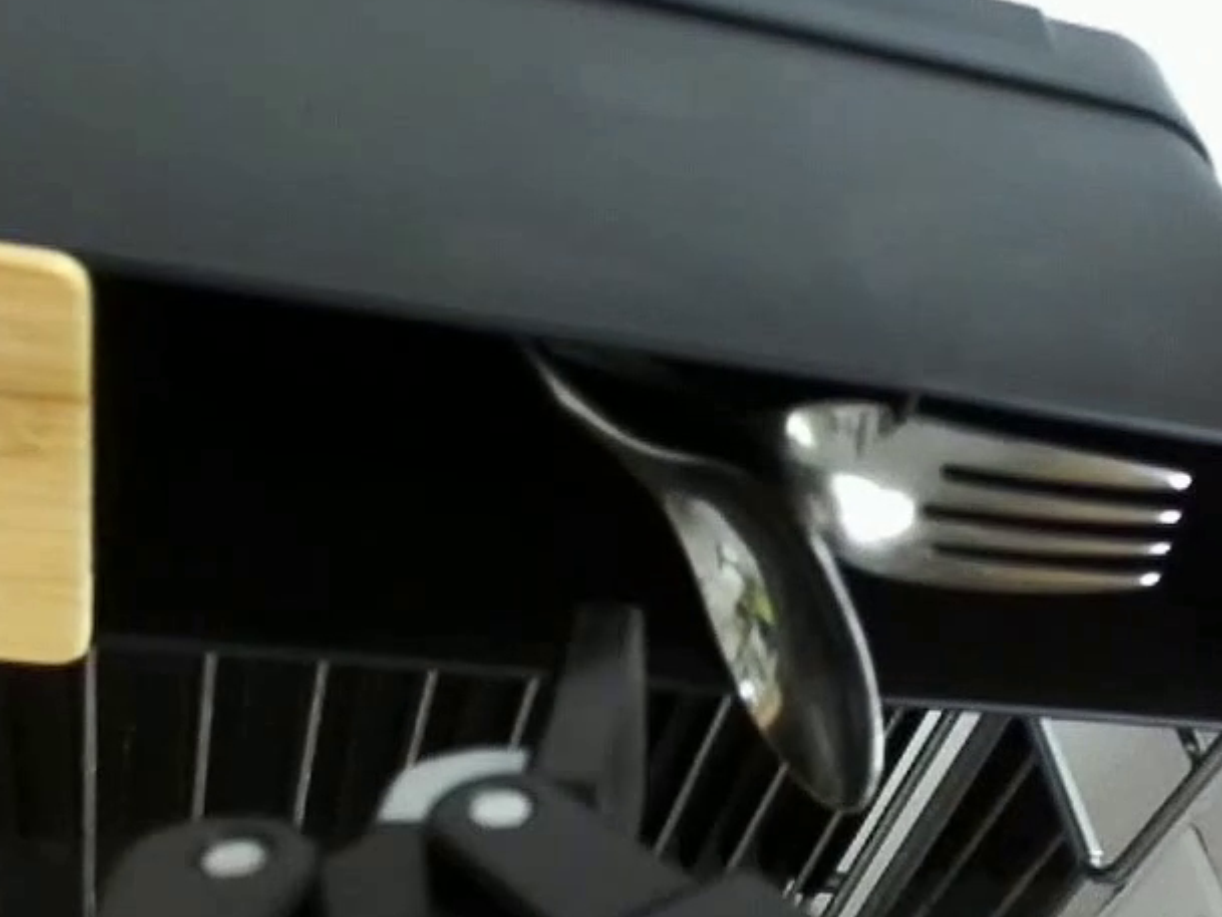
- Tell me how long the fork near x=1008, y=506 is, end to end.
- About 0.054 m.
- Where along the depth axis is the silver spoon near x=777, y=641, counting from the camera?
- About 0.207 m.
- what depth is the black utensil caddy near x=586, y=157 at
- About 0.204 m.
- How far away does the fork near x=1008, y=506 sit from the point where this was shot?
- About 0.196 m.
